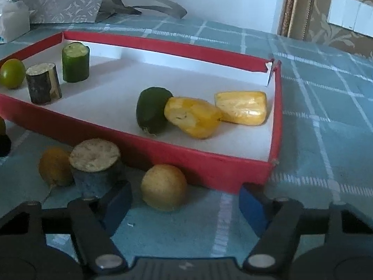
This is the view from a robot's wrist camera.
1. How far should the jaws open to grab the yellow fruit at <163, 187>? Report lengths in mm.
roughly 29 millimetres
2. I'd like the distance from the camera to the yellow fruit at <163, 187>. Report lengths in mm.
roughly 148 millimetres
